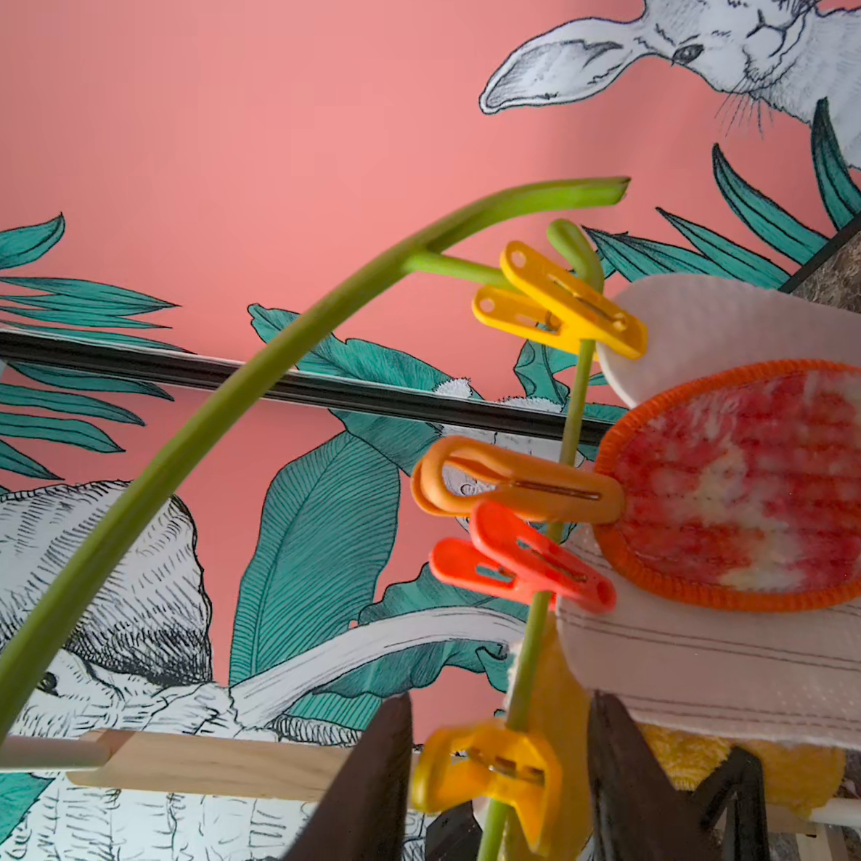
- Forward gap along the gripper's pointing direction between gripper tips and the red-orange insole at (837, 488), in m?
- About 0.074 metres.
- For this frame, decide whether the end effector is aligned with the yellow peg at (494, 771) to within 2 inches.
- Yes.
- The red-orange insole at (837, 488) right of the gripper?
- Yes.
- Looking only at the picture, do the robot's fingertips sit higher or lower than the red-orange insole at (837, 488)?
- Lower.
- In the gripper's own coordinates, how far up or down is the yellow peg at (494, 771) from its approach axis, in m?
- 0.027 metres down.
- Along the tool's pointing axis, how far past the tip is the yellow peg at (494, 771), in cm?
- About 0.6 centimetres.
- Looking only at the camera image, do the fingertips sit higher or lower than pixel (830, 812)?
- Higher.
